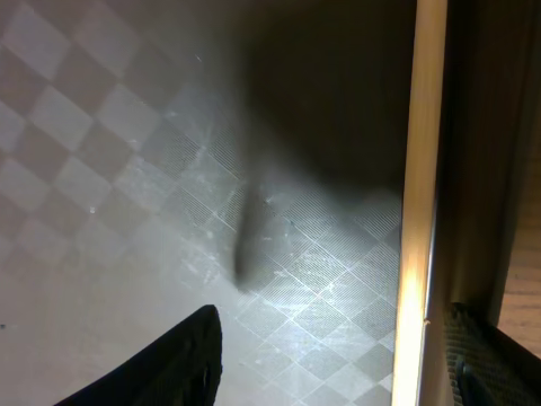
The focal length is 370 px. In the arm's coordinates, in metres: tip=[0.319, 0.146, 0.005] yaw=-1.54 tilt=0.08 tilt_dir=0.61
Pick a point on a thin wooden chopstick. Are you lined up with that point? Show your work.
Thin wooden chopstick: pixel (423, 169)
Spot straight below the gripper: (326, 301)
Offset right in the picture ≈ 0.024 m
Offset up in the picture ≈ 0.041 m
Picture right, in the arm's axes = (cos(yaw), sin(yaw)) = (cos(-1.54), sin(-1.54)) = (0.031, -1.000)
Picture up, in the arm's axes = (-sin(yaw), cos(yaw)) = (1.000, 0.031)
Move = offset right × picture right + offset up × picture up = 0.024 × (0.031, -1.000) + 0.041 × (1.000, 0.031) = (0.042, -0.023) m
Goal = tip + move = (0.319, 0.146) + (0.042, -0.023) = (0.361, 0.123) m
Distance to move = √(0.042² + (-0.023)²) = 0.048 m
Lined up (within 0.02 m)? 0.048 ≥ 0.02, so no
